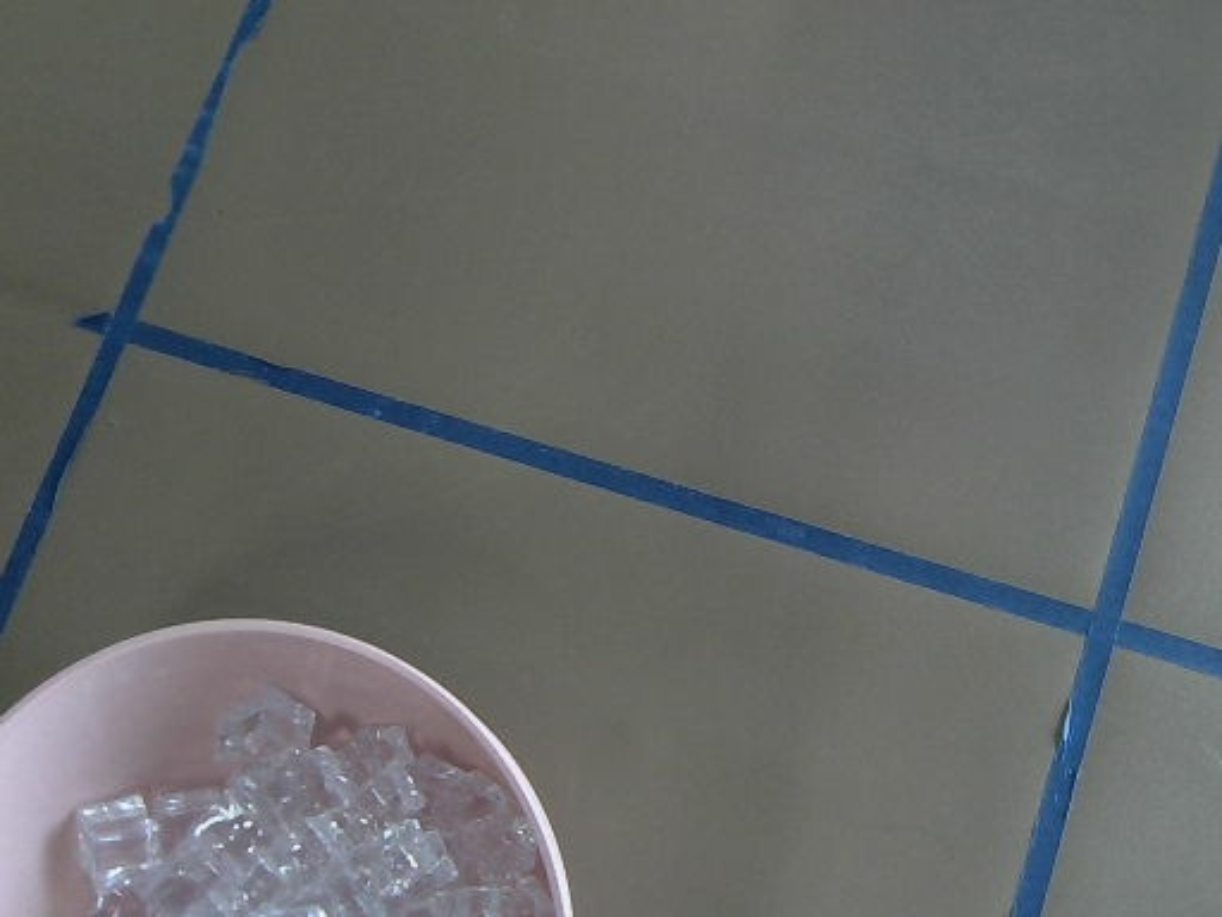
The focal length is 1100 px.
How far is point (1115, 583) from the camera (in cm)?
41.1
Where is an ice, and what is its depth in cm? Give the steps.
Pixel: (120, 839)
Edge pixels: (106, 800), (129, 883)
Span in pixels = sqrt((129 - 106)^2 + (883 - 800)^2) = 86 px
Actual span ≈ 2.8 cm
Depth = focal length * actual span / span in pixels = 1100 * 2.8 / 86 = 35.8 cm
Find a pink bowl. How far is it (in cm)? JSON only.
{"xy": [125, 719], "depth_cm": 34.9}
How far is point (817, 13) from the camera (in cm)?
45.3
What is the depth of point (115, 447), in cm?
43.3
